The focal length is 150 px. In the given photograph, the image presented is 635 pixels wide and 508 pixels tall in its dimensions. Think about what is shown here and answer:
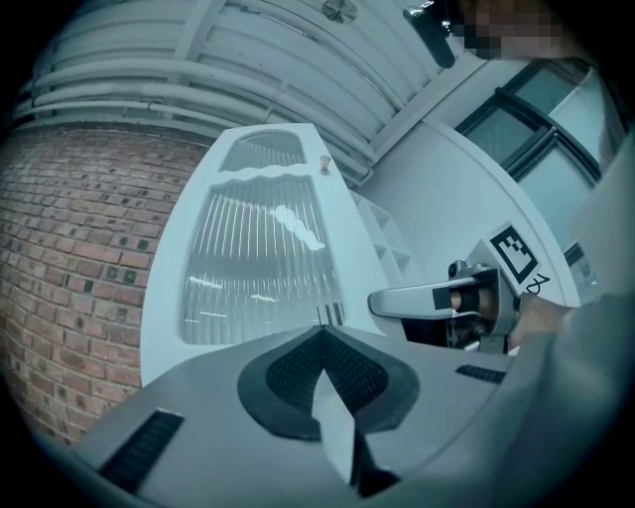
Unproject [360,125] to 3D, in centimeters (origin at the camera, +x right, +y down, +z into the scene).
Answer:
(41.5, -126.2, 119.9)

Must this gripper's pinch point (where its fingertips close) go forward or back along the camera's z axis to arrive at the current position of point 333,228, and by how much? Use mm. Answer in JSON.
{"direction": "forward", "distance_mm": 70}

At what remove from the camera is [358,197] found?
2.446ft

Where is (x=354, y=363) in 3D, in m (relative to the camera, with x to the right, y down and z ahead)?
(0.020, 0.061, 0.070)

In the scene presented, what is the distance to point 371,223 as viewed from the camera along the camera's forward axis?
69.0cm

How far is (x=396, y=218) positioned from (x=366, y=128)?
3.248ft

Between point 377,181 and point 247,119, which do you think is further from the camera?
point 377,181

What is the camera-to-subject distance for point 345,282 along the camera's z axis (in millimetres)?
155

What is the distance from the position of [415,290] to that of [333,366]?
93mm

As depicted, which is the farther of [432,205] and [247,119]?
[432,205]

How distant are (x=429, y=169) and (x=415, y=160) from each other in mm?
174

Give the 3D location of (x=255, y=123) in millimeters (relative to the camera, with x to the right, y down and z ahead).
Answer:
(-424, -864, 776)

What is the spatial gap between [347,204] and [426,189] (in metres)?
1.21

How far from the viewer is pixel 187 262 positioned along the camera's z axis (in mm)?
153

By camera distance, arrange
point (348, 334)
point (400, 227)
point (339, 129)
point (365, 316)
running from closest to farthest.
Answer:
point (348, 334), point (365, 316), point (339, 129), point (400, 227)

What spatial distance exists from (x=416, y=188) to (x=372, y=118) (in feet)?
2.75

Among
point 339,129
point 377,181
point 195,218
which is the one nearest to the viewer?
point 195,218

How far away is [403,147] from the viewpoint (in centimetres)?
116.4

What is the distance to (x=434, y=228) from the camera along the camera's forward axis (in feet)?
3.04

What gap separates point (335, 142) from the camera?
104.6 centimetres

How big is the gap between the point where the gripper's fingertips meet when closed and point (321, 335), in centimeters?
1.5

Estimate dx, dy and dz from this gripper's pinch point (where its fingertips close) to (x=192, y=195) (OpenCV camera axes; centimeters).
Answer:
(-21.0, -14.4, 8.1)

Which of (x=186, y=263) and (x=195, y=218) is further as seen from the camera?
(x=195, y=218)

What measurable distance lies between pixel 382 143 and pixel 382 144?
1.5cm

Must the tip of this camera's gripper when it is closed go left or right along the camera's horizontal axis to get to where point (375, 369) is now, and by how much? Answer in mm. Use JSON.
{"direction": "right", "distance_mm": 18}

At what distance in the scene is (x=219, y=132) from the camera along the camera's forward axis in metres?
0.77

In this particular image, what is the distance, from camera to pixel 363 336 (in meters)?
0.08
